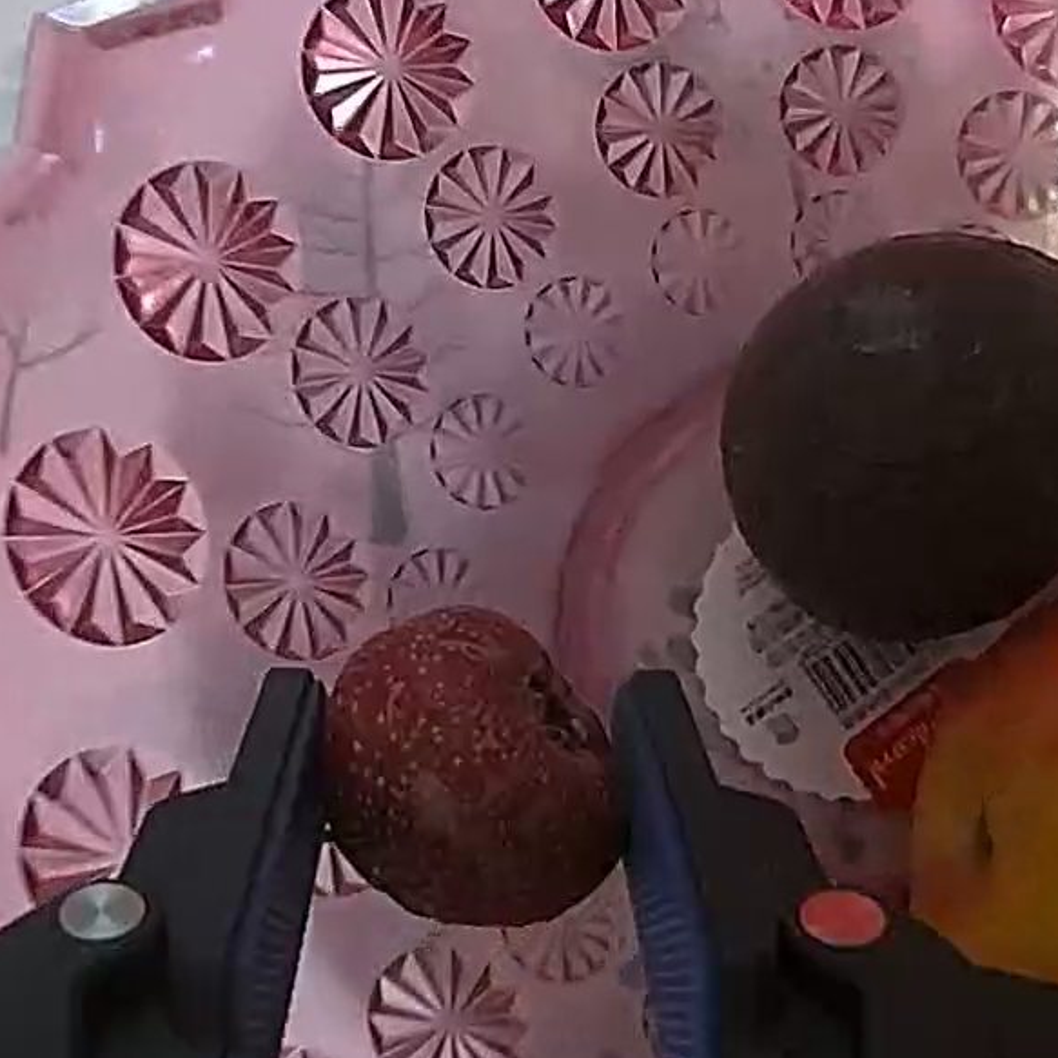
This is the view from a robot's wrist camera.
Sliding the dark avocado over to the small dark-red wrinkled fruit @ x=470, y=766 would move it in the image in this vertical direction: down.
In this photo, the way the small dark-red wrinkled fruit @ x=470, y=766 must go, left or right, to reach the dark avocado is right.
